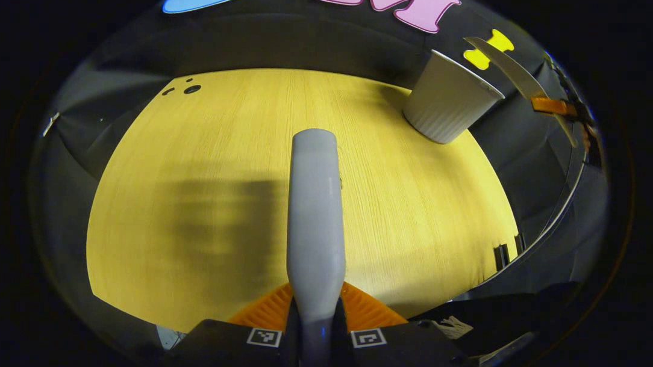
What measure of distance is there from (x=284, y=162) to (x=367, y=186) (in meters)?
0.13

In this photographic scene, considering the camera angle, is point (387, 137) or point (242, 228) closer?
point (242, 228)

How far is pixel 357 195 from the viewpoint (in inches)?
10.46

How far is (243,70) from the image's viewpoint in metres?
0.40

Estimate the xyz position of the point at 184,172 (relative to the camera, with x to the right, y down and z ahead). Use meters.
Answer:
(-0.211, -0.023, 0.231)

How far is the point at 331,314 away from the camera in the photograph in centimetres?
8.9

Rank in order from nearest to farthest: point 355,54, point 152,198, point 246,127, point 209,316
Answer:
point 209,316 → point 152,198 → point 246,127 → point 355,54

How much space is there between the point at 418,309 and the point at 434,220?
160 mm

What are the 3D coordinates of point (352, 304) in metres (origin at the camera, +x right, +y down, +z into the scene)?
(0.017, 0.087, 0.100)

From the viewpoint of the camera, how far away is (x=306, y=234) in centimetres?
10.5

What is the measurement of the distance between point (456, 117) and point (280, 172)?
0.36 meters

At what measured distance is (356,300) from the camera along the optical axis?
0.10 metres

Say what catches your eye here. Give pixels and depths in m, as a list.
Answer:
- yellow wooden desktop [204,155]: 0.252 m
- small broom [313,215]: 0.111 m

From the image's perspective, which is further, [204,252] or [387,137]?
[387,137]

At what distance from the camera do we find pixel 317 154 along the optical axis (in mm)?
132

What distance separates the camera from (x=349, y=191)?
0.878ft

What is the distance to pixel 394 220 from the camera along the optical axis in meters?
0.26

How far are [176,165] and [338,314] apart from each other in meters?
0.31
